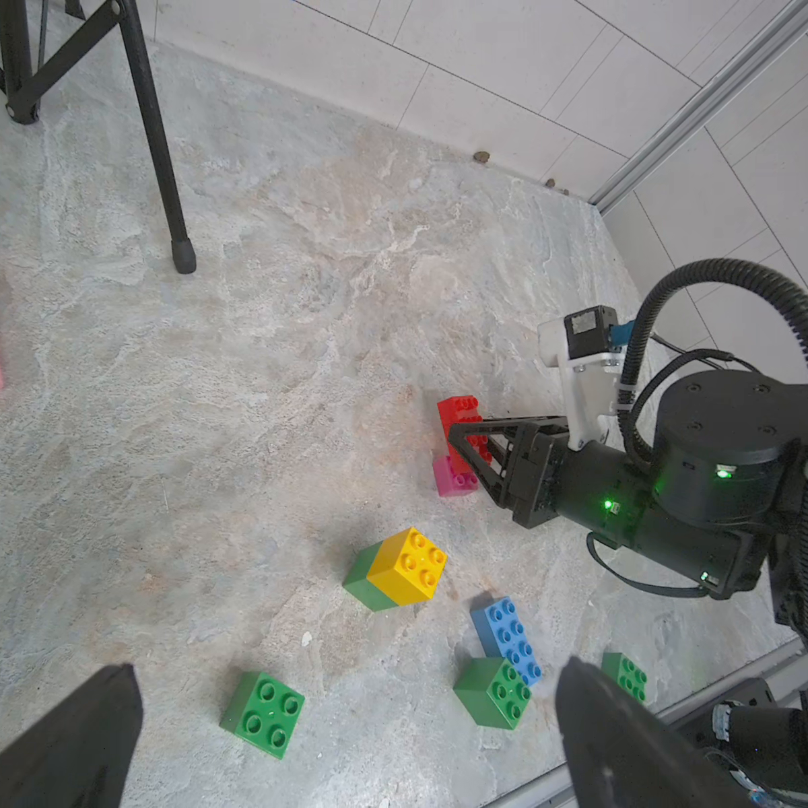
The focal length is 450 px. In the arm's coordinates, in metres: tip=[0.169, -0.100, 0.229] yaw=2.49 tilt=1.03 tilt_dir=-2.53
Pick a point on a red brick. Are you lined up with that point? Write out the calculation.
Red brick: at (460, 413)
Going straight down, the gripper lands at: (187, 680)
Offset right in the picture ≈ 0.205 m
Offset up in the picture ≈ 0.201 m
Picture right, in the arm's axes = (cos(yaw), sin(yaw)) = (cos(2.49), sin(2.49)) = (-0.795, 0.606)
Picture up, in the arm's axes = (-sin(yaw), cos(yaw)) = (-0.606, -0.795)
Move = offset right · picture right + offset up · picture up = 0.205 · (-0.795, 0.606) + 0.201 · (-0.606, -0.795) = (-0.285, -0.036) m
Target = tip + move = (0.169, -0.100) + (-0.285, -0.036) = (-0.116, -0.136) m
Length of the move = √((-0.285)² + (-0.036)²) = 0.287 m
Lined up (within 0.02 m)? 0.287 ≥ 0.02, so no
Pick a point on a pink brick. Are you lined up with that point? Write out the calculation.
Pink brick: at (453, 479)
Going straight down, the gripper lands at: (187, 680)
Offset right in the picture ≈ 0.197 m
Offset up in the picture ≈ 0.143 m
Picture right, in the arm's axes = (cos(yaw), sin(yaw)) = (cos(2.49), sin(2.49)) = (-0.795, 0.606)
Picture up, in the arm's axes = (-sin(yaw), cos(yaw)) = (-0.606, -0.795)
Move = offset right · picture right + offset up · picture up = 0.197 · (-0.795, 0.606) + 0.143 · (-0.606, -0.795) = (-0.243, 0.006) m
Target = tip + move = (0.169, -0.100) + (-0.243, 0.006) = (-0.074, -0.094) m
Length of the move = √((-0.243)² + 0.006²) = 0.243 m
Lined up (within 0.02 m)? 0.243 ≥ 0.02, so no
